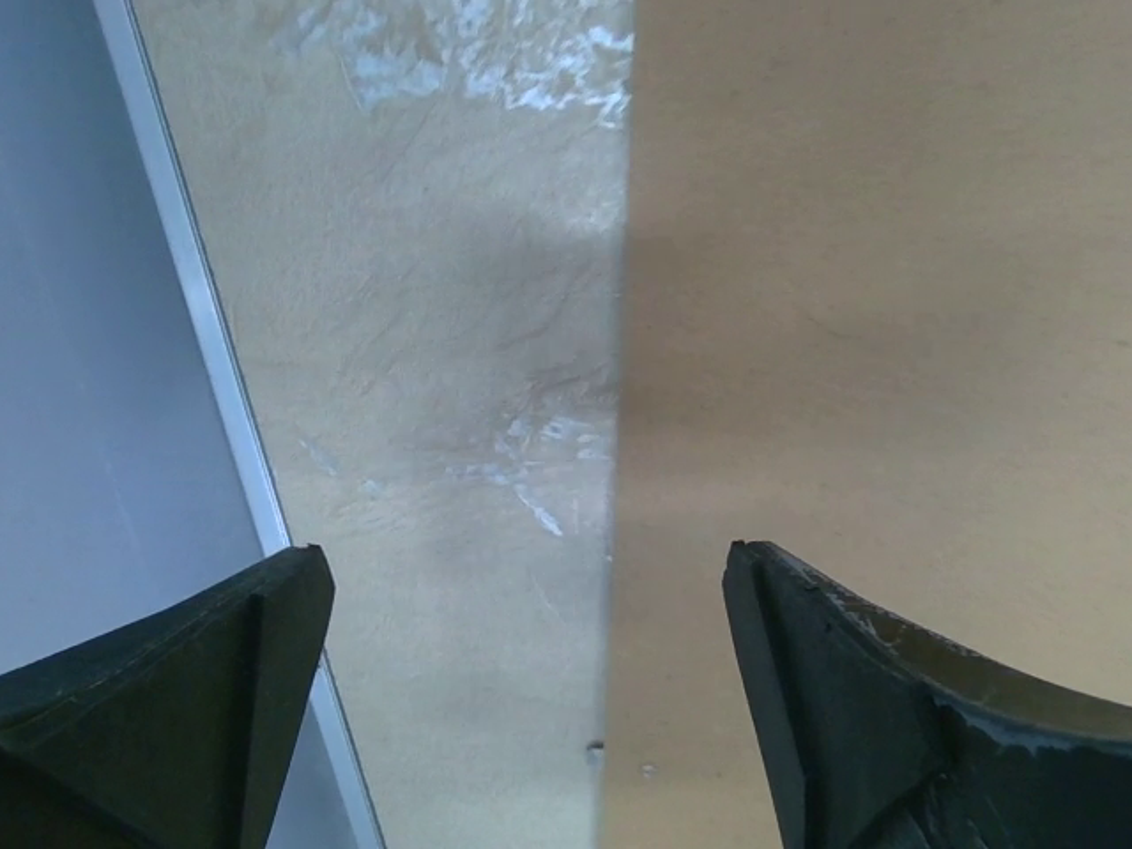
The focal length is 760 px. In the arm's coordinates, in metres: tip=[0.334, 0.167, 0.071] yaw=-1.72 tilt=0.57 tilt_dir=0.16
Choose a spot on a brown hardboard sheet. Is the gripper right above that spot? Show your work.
Brown hardboard sheet: pixel (968, 319)
Spot straight below the gripper: (579, 470)
Offset right in the image: about 0.089 m
Offset up in the image: about 0.043 m
Image right, in the arm's axes = (cos(yaw), sin(yaw)) = (cos(-1.72), sin(-1.72)) = (-0.149, -0.989)
Image up, in the arm's axes = (-sin(yaw), cos(yaw)) = (0.989, -0.149)
Move = offset right * image right + offset up * image up = 0.089 * (-0.149, -0.989) + 0.043 * (0.989, -0.149) = (0.029, -0.094) m
Target = tip + move = (0.334, 0.167) + (0.029, -0.094) = (0.363, 0.073) m
Length of the move = sqrt(0.029^2 + (-0.094)^2) = 0.098 m
Lined up (within 0.02 m)? 0.098 >= 0.02, so no
